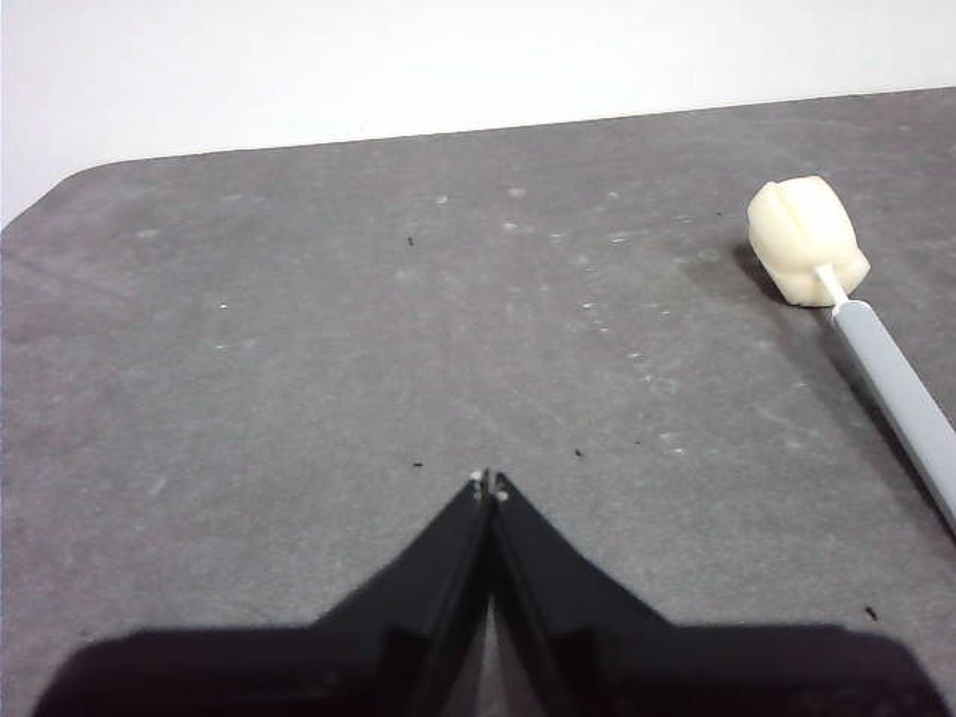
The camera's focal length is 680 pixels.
For the next grasp on the grey handle, shift left or shift right?
=> right
How far in front of the tool tip does the grey handle sit along the gripper's axis, ignoring sideways offset, in mm? Digits only.
=> 135
